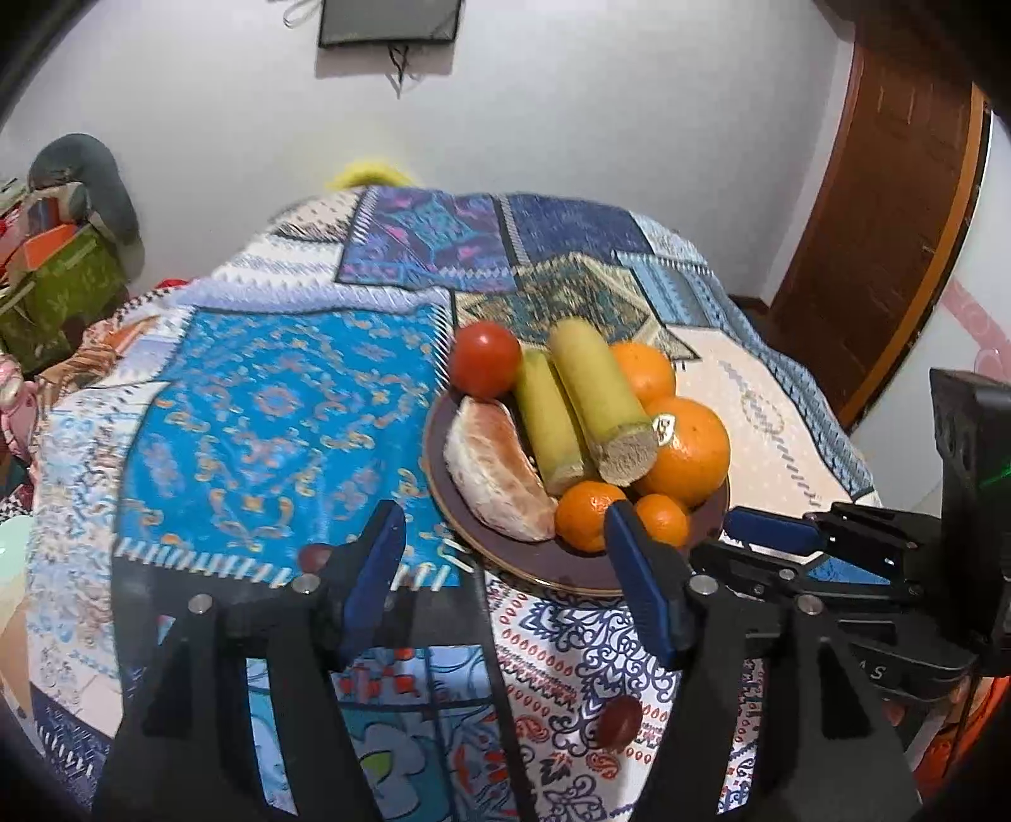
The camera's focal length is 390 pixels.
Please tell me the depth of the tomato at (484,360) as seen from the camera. 23.3 cm.
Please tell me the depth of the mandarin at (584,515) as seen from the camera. 17.8 cm.
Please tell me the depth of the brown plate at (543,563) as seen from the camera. 17.8 cm.
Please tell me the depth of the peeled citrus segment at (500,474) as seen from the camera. 19.1 cm.
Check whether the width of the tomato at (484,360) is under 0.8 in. No.
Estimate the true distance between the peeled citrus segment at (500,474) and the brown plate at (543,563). 4.9 cm.
